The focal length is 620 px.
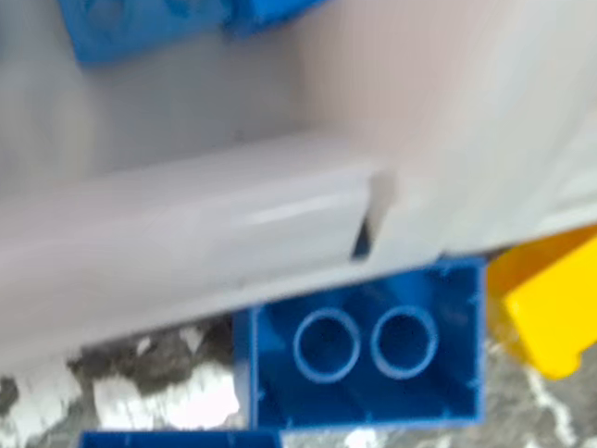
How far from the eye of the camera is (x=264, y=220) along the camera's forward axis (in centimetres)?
9.9

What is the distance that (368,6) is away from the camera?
4.01 inches

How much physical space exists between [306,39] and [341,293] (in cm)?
5.1

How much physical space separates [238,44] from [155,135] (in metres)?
0.03

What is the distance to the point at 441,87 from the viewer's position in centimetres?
8.7

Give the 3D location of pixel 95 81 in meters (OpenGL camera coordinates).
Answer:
(-0.045, 0.029, -0.129)

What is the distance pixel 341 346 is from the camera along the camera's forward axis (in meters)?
0.13

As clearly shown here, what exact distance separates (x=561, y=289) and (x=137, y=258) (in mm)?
97

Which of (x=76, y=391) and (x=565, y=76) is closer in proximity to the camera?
(x=565, y=76)

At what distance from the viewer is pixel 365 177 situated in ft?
0.34

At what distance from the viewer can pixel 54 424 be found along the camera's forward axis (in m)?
0.14

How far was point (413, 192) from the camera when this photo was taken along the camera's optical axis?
0.10 m

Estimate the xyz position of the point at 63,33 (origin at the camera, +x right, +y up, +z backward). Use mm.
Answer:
(-51, 38, -125)

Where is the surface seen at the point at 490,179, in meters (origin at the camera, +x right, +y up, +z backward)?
(0.026, 0.007, -0.097)

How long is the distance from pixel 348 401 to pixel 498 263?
4.8cm

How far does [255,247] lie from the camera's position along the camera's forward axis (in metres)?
0.10

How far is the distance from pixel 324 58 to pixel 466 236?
0.138ft

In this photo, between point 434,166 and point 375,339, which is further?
point 375,339

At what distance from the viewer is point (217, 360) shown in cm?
14.8

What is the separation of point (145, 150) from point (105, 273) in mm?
46
